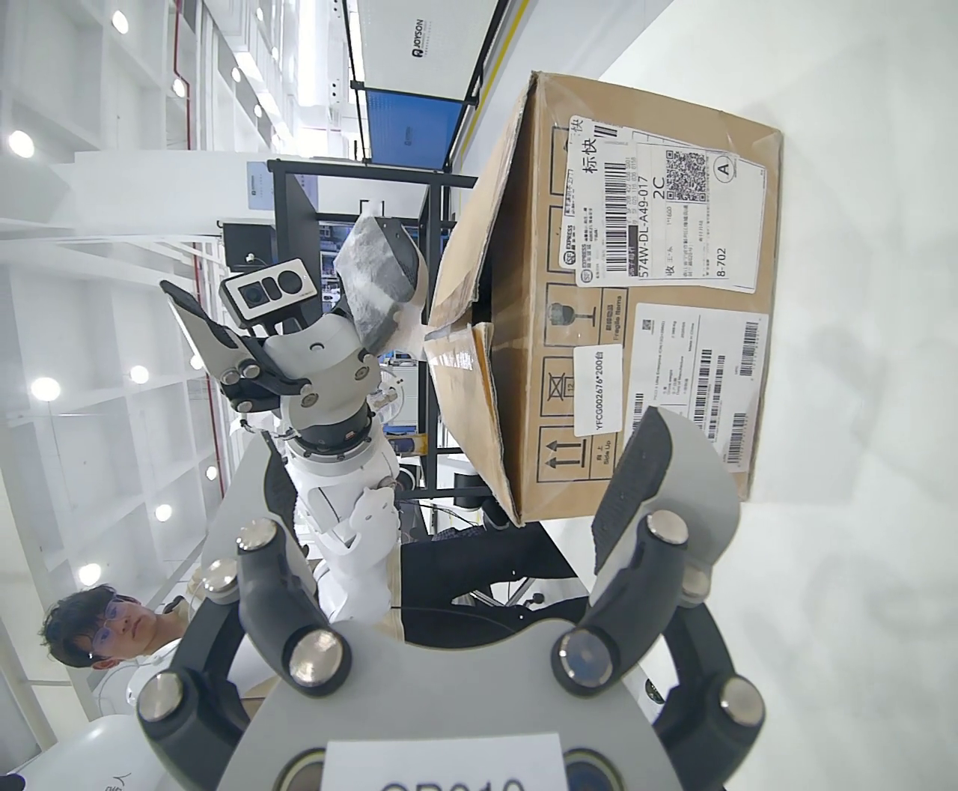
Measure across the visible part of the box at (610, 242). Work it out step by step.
Actual size: about 24.0 cm
Edge pixels: (575, 515), (631, 89)
Size in the image = sqrt((631 - 575)^2 + (515 - 89)^2) = 430 px
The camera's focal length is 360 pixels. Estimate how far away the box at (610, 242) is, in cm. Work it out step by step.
Distance from the camera = focal length * actual size / size in the image = 360 * 24.0 / 430 = 20.1 cm
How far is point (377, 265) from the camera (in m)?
0.213
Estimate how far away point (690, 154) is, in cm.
19.4
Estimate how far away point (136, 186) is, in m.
3.250
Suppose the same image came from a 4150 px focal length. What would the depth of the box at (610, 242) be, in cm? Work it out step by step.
Distance from the camera = focal length * actual size / size in the image = 4150 * 24.0 / 430 = 231.6 cm
